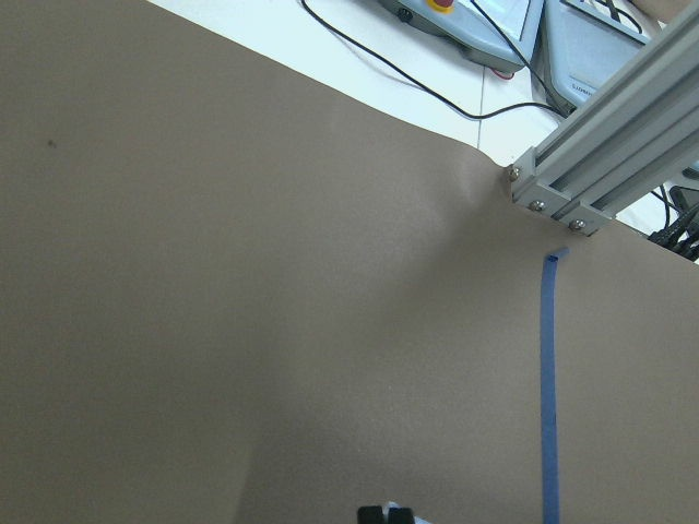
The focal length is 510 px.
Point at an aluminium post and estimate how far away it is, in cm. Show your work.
Position in the image: (612, 142)
Edge pixels: (598, 91), (673, 176)
Size in pixels = √((673 - 598)² + (176 - 91)²) = 113 px
Real size ≈ 6.6 cm
Depth = focal length · real size / size in pixels = 510 · 6.6 / 113 = 29.8 cm
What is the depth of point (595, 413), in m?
0.28
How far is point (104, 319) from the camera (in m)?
0.21
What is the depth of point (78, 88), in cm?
25.1
